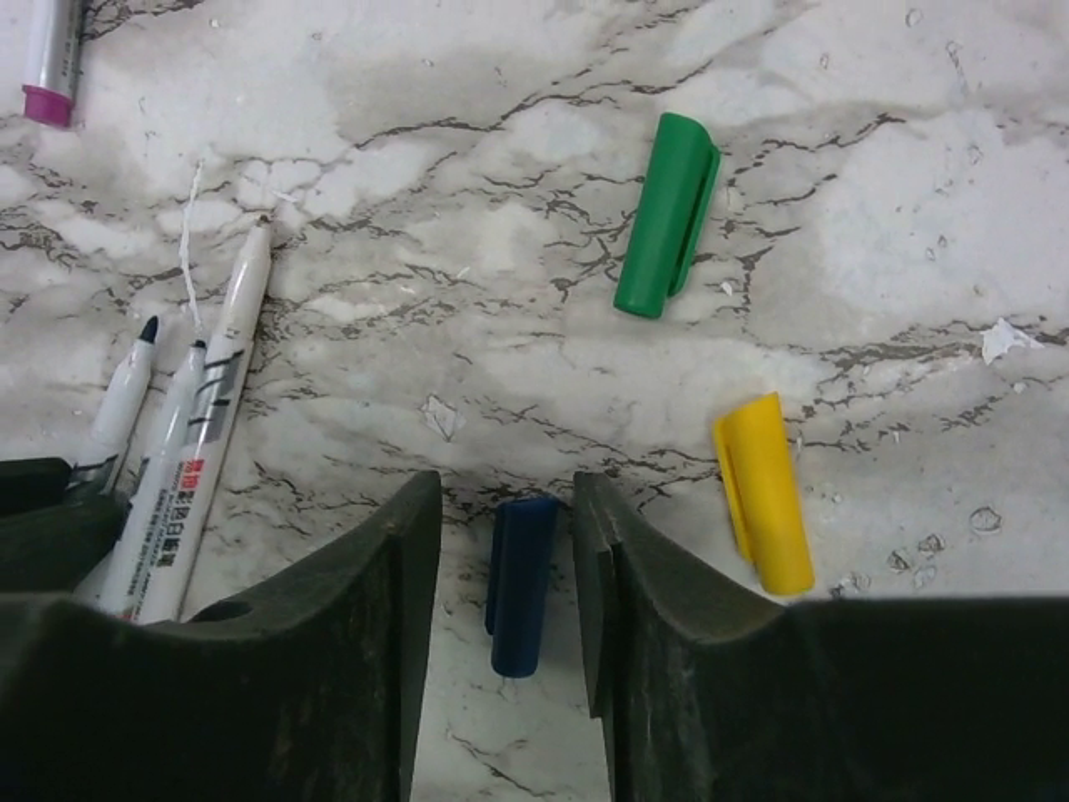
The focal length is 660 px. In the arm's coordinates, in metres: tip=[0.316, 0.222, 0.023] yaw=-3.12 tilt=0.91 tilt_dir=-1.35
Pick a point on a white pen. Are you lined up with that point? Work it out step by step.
White pen: pixel (227, 358)
Going straight down, the gripper lands at: (515, 481)
Gap right in the image ≈ -0.072 m
Gap up in the image ≈ 0.030 m
Image right, in the arm's axes = (cos(yaw), sin(yaw)) = (cos(-3.12), sin(-3.12)) = (-1.000, -0.022)
Image up, in the arm's axes = (-sin(yaw), cos(yaw)) = (0.022, -1.000)
Move = gap right × image right + gap up × image up = -0.072 × (-1.000, -0.022) + 0.030 × (0.022, -1.000) = (0.073, -0.028) m
Goal = tip + move = (0.316, 0.222) + (0.073, -0.028) = (0.389, 0.194) m
Length of the move = √(0.073² + (-0.028)²) = 0.078 m
Lined up (within 0.02 m)? 0.078 ≥ 0.02, so no
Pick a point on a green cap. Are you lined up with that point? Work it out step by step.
Green cap: pixel (685, 159)
Going straight down, the gripper lands at: (515, 481)
Gap right in the image ≈ 0.039 m
Gap up in the image ≈ 0.068 m
Image right, in the arm's axes = (cos(yaw), sin(yaw)) = (cos(-3.12), sin(-3.12)) = (-1.000, -0.022)
Image up, in the arm's axes = (-sin(yaw), cos(yaw)) = (0.022, -1.000)
Move = gap right × image right + gap up × image up = 0.039 × (-1.000, -0.022) + 0.068 × (0.022, -1.000) = (-0.038, -0.069) m
Goal = tip + move = (0.316, 0.222) + (-0.038, -0.069) = (0.278, 0.153) m
Length of the move = √((-0.038)² + (-0.069)²) = 0.079 m
Lined up (within 0.02 m)? 0.079 ≥ 0.02, so no
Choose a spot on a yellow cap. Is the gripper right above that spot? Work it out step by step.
Yellow cap: pixel (752, 435)
Going straight down, the gripper lands at: (515, 481)
Gap right in the image ≈ 0.052 m
Gap up in the image ≈ 0.012 m
Image right, in the arm's axes = (cos(yaw), sin(yaw)) = (cos(-3.12), sin(-3.12)) = (-1.000, -0.022)
Image up, in the arm's axes = (-sin(yaw), cos(yaw)) = (0.022, -1.000)
Move = gap right × image right + gap up × image up = 0.052 × (-1.000, -0.022) + 0.012 × (0.022, -1.000) = (-0.052, -0.013) m
Goal = tip + move = (0.316, 0.222) + (-0.052, -0.013) = (0.264, 0.209) m
Length of the move = √((-0.052)² + (-0.013)²) = 0.054 m
Lined up (within 0.02 m)? 0.054 ≥ 0.02, so no
